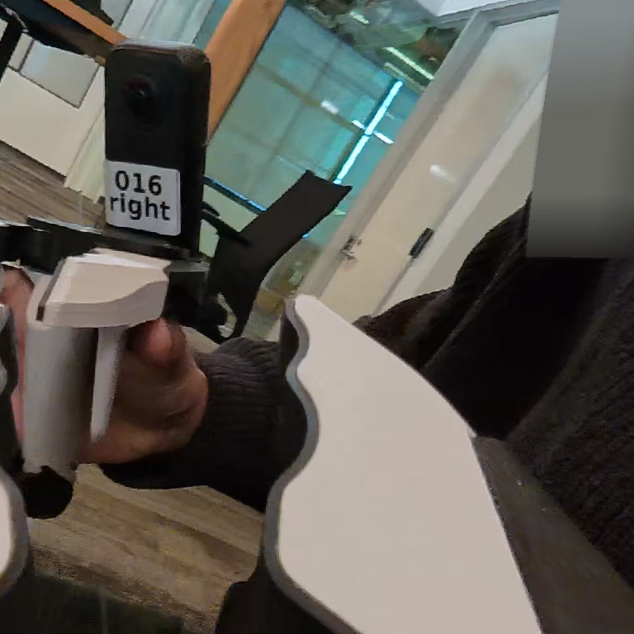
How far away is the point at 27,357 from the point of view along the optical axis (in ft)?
0.79

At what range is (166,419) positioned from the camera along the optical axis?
0.30 m

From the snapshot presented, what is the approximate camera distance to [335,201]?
88.39 inches

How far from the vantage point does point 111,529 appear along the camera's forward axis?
1630 millimetres

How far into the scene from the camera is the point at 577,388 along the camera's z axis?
0.952 feet

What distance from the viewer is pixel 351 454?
9.0 cm

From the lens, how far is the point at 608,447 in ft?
0.85

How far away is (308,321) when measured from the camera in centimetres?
11.9
